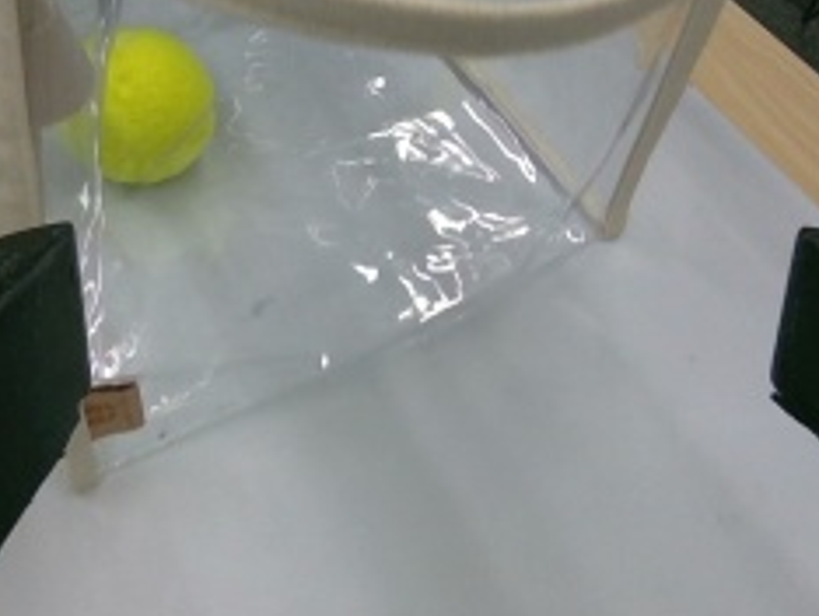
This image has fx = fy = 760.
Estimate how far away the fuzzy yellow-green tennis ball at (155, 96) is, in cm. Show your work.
Real span ≈ 6.8 cm
Edge pixels: (155, 29), (155, 180)
Span in pixels = 180 - 29 = 151 px
Depth = focal length · real span / span in pixels = 760 · 6.8 / 151 = 34.2 cm
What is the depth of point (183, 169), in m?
0.349
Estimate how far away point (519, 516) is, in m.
0.273
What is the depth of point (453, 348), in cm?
30.9
